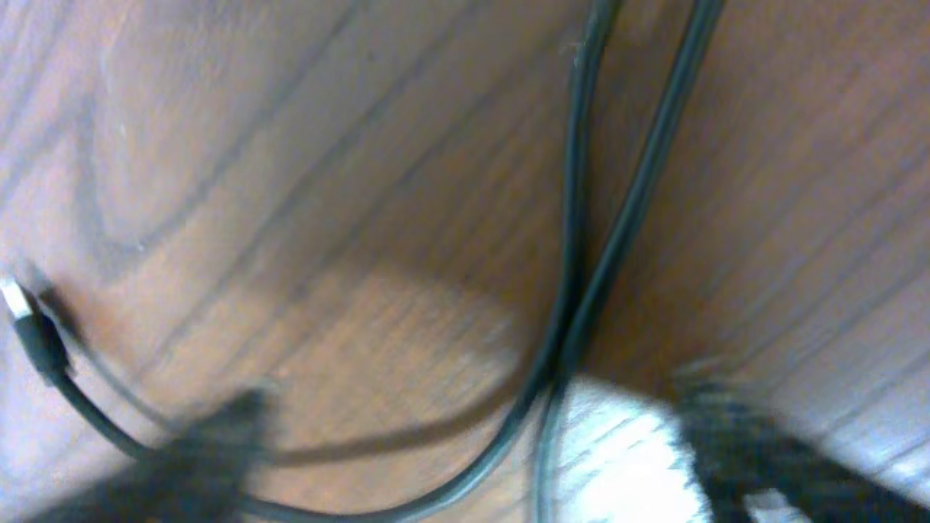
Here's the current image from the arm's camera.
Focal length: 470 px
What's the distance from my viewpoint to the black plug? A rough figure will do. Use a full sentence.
Seen from the camera, the black plug lies at a depth of 6 inches.
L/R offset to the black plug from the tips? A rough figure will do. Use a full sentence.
The sideways correction needed to align the end effector with the black plug is 6 inches to the left.
